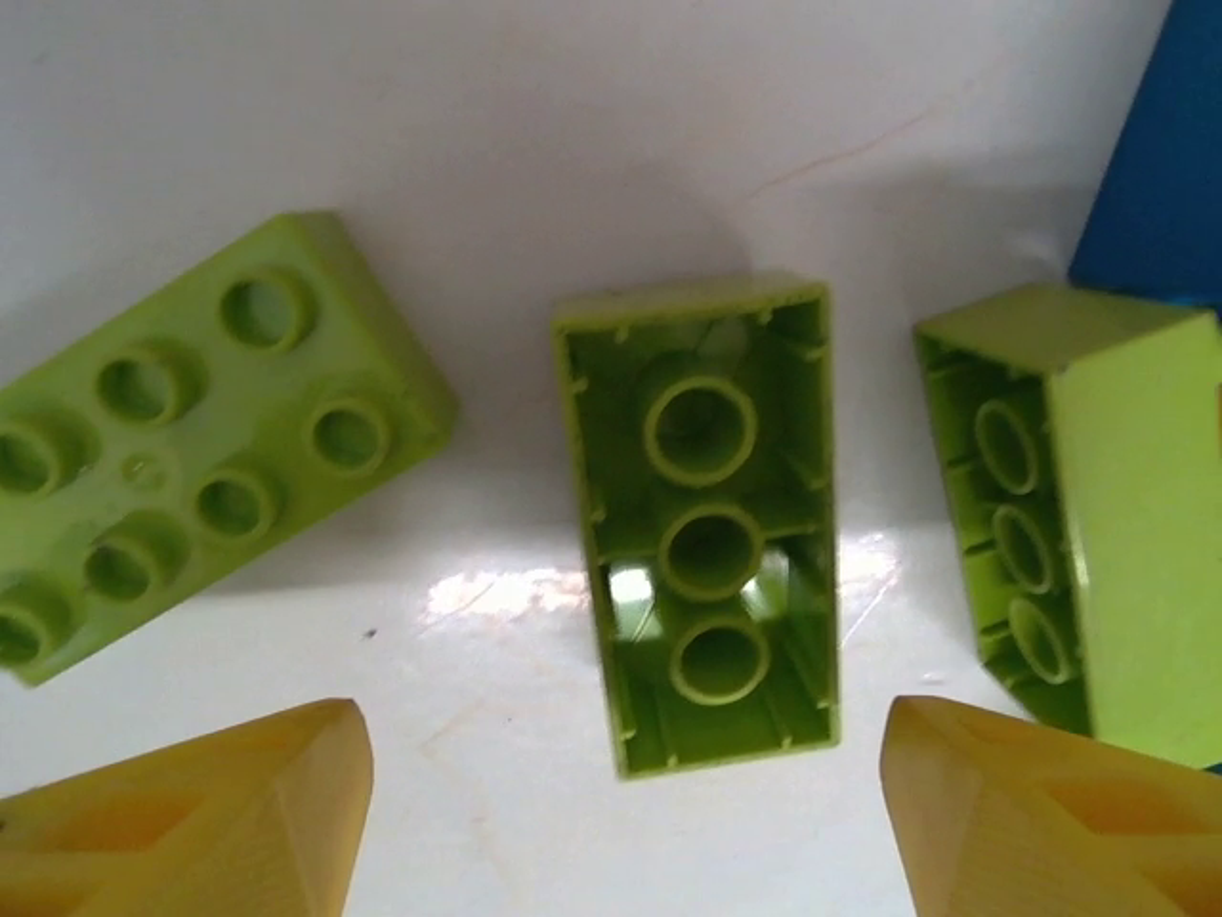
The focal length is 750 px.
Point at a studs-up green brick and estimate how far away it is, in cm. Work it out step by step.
Position in the image: (264, 390)
Endpoints: (104, 325), (245, 561)
Size in pixels = √((245 - 104)² + (561 - 325)²) = 275 px
True size ≈ 3.1 cm
Depth = focal length · true size / size in pixels = 750 · 3.1 / 275 = 8.5 cm
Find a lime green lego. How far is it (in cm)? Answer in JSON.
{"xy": [1072, 396], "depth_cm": 8.1}
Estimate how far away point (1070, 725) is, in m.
0.107
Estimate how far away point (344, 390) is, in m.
0.085
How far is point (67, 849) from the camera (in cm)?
6.1
